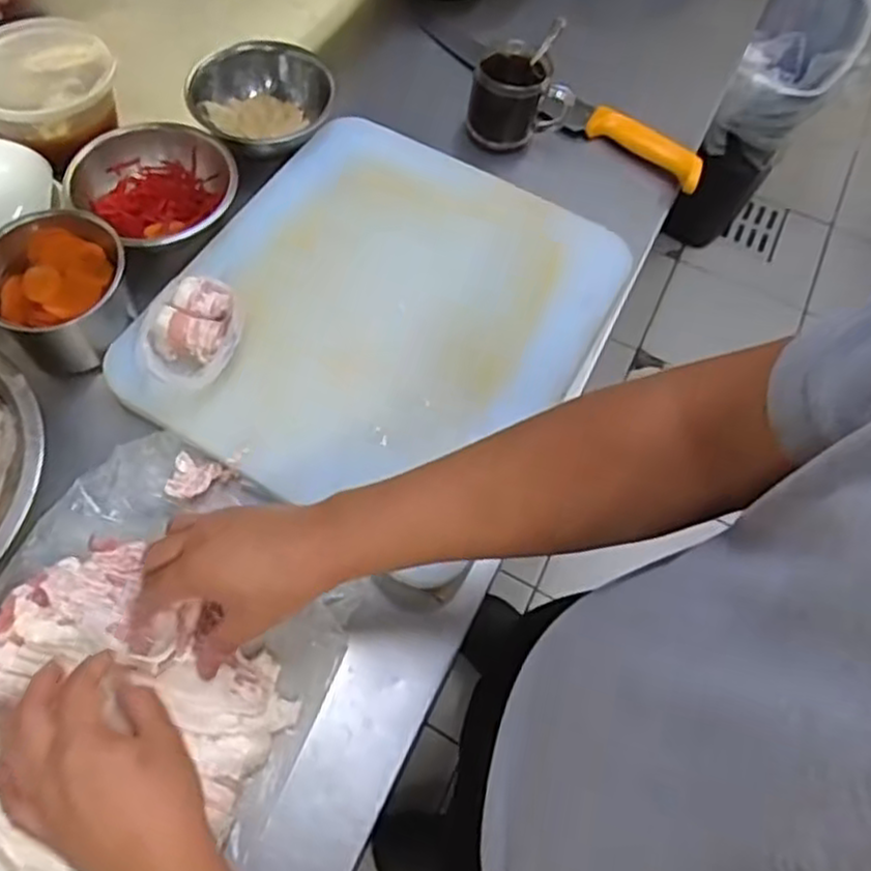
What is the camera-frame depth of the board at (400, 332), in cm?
67.8
